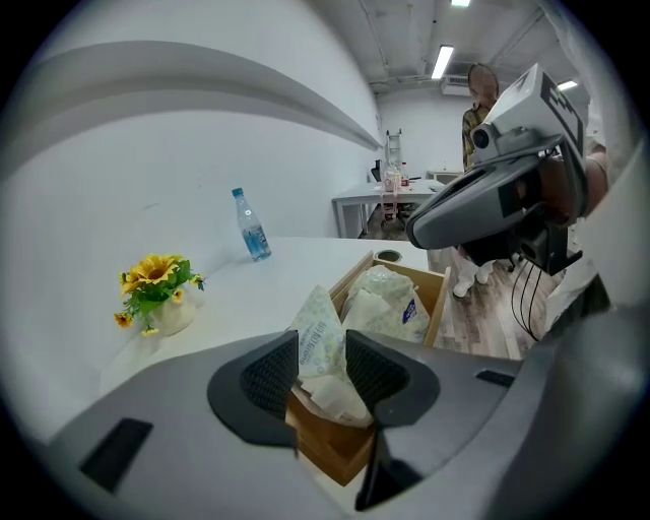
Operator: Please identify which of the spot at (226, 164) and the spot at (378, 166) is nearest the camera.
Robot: The spot at (226, 164).
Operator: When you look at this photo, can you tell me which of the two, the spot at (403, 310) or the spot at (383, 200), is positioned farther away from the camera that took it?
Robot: The spot at (383, 200).
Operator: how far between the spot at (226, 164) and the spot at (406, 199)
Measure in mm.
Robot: ~1066 mm.
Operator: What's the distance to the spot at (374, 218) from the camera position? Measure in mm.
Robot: ~2744 mm.
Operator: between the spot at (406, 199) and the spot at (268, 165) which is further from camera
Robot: The spot at (406, 199).
